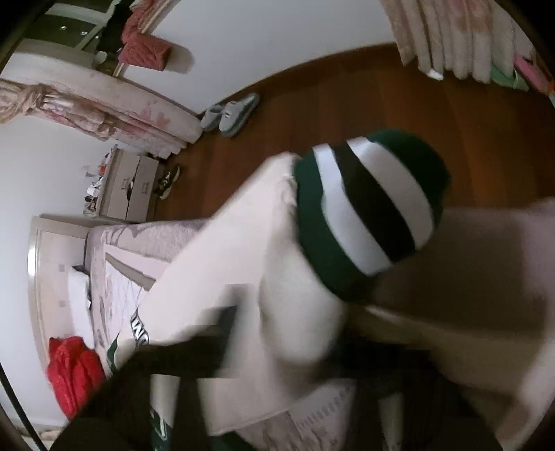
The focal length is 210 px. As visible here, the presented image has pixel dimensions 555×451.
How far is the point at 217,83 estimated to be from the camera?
0.73 meters

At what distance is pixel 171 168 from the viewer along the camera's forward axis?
116.2cm

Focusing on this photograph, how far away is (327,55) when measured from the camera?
53.4 centimetres

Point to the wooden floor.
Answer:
[346, 115]

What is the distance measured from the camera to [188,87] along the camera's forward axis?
744mm

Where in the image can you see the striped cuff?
[367,204]
